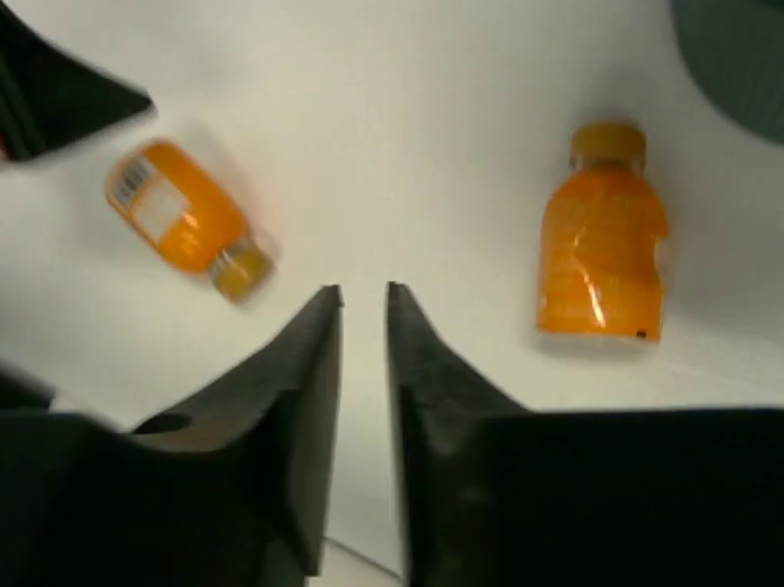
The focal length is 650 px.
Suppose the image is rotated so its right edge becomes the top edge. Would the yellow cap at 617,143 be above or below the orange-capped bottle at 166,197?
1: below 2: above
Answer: 2
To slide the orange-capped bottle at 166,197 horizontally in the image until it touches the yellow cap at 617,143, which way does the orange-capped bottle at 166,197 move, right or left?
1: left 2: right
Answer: 2
